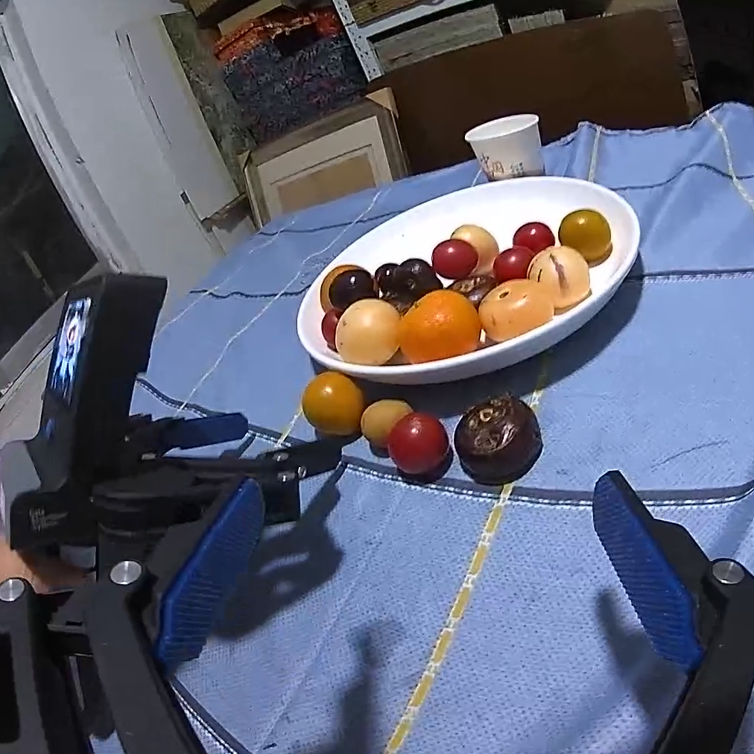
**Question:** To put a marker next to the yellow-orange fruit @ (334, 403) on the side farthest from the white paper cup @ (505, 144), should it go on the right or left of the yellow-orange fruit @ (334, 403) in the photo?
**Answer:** Left

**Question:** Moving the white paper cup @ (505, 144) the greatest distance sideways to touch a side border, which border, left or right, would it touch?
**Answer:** Left

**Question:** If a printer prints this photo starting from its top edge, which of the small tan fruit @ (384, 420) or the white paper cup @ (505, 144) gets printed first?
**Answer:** The white paper cup

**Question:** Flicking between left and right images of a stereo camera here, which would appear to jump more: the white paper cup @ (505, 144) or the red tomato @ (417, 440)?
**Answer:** The red tomato

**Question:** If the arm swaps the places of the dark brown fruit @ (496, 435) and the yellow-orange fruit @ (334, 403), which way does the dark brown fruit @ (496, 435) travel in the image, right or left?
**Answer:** Left

